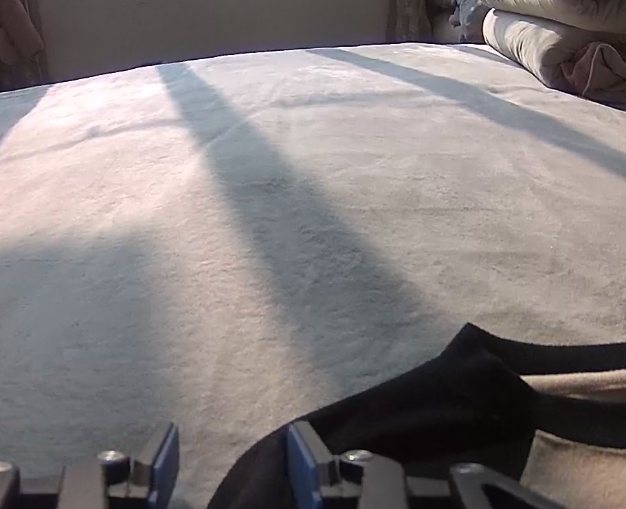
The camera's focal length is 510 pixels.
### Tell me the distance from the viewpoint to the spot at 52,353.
9.4 inches from the camera.

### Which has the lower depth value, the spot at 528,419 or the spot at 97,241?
The spot at 528,419 is in front.

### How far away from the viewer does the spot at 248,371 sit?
The spot at 248,371 sits about 9.0 inches away.

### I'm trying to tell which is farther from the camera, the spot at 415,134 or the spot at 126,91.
It's the spot at 126,91.

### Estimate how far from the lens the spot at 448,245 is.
The depth is 13.2 inches.

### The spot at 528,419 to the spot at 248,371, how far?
Straight line: 4.9 inches.

